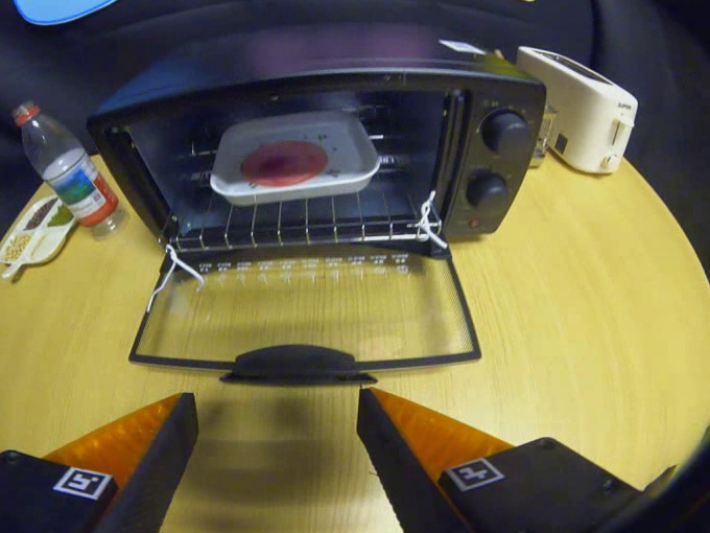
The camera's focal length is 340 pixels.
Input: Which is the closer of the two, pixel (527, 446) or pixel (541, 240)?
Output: Pixel (527, 446)
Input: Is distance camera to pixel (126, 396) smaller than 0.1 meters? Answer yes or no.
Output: No
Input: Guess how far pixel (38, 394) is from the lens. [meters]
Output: 0.204 meters
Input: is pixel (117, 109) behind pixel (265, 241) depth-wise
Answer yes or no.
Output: No
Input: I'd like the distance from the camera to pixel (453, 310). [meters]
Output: 0.294 meters
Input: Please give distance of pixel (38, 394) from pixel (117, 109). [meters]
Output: 0.316 meters
